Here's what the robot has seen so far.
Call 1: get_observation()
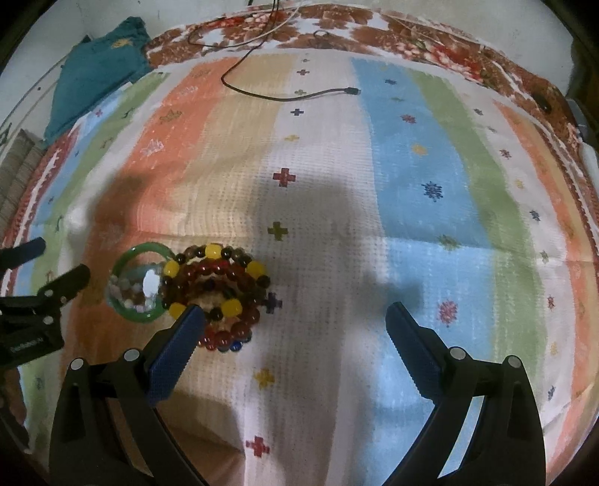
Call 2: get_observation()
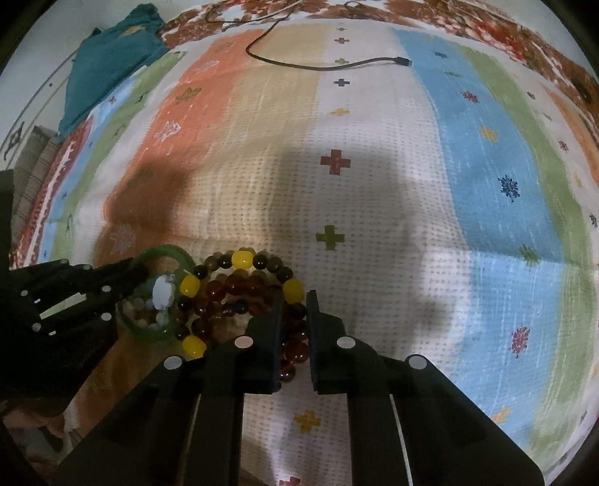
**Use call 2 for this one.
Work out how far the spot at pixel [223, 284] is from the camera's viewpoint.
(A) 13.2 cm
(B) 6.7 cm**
A

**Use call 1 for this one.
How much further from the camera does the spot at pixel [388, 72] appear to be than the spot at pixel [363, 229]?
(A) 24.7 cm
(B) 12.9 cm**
B

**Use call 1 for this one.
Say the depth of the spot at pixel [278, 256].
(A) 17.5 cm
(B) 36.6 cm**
A

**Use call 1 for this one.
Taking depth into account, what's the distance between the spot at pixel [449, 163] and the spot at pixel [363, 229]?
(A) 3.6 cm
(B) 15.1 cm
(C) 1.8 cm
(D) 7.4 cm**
B

